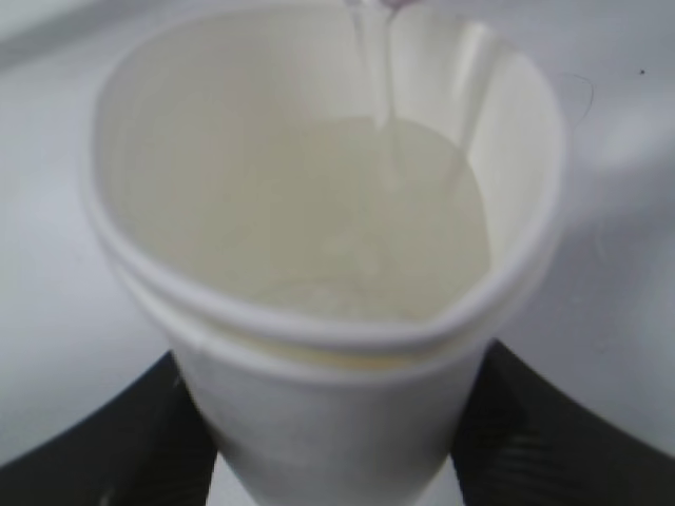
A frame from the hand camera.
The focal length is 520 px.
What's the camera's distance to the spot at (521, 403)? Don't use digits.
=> Eight centimetres
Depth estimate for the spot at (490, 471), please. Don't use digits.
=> Nine centimetres
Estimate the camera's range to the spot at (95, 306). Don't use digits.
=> Twenty-three centimetres
